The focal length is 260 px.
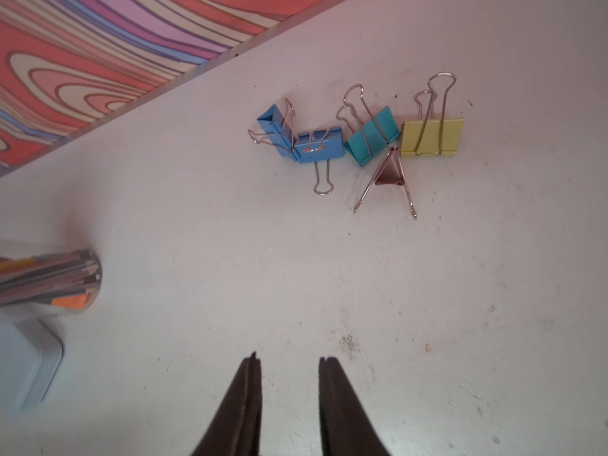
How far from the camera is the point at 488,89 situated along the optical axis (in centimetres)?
26.8

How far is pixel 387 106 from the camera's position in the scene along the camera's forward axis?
0.27 meters

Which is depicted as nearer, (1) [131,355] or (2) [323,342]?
(2) [323,342]

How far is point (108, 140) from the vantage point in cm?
39.1

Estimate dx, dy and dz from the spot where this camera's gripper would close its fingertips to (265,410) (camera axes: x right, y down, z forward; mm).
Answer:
(-38, 126, 169)

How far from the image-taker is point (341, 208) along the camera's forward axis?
28.3 cm

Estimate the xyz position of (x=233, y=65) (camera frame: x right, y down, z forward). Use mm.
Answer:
(-101, -213, 356)

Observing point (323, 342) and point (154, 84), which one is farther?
point (154, 84)

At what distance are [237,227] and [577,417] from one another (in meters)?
0.34

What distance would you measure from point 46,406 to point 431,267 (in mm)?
510

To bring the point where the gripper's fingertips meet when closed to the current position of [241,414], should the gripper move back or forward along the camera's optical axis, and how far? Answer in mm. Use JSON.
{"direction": "back", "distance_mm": 29}

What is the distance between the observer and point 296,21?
0.35 meters

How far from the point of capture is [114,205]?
36.3cm

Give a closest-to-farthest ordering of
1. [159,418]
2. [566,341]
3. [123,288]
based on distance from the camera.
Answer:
[566,341] < [159,418] < [123,288]

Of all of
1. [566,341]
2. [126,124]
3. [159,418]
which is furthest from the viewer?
[126,124]

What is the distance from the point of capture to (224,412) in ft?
0.22

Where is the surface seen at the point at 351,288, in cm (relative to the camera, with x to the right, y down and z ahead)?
(4.8, 5.8, 26.5)

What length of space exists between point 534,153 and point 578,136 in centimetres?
3.7

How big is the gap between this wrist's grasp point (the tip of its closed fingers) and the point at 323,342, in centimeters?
17.9

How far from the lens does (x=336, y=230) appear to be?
11.01 inches

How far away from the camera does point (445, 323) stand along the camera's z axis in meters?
0.24

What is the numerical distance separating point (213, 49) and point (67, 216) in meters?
0.33

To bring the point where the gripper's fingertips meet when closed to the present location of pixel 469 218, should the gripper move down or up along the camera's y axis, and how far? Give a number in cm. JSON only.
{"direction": "up", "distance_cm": 5.9}

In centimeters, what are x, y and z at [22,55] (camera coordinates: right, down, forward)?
(-36.8, -21.0, 32.0)

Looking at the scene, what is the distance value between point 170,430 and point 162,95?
419 mm

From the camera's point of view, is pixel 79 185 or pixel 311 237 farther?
pixel 79 185

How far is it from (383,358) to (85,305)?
387mm
